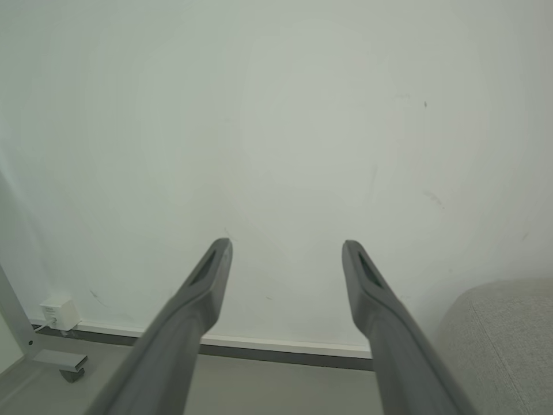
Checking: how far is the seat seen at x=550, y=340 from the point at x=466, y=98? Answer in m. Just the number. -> 0.367
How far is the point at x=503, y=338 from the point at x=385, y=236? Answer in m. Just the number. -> 0.272
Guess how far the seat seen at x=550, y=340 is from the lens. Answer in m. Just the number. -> 0.268
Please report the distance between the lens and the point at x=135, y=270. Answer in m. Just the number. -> 0.755
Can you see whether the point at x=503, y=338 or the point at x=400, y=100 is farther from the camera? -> point at x=400, y=100
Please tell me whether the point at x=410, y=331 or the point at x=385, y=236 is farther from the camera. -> point at x=385, y=236
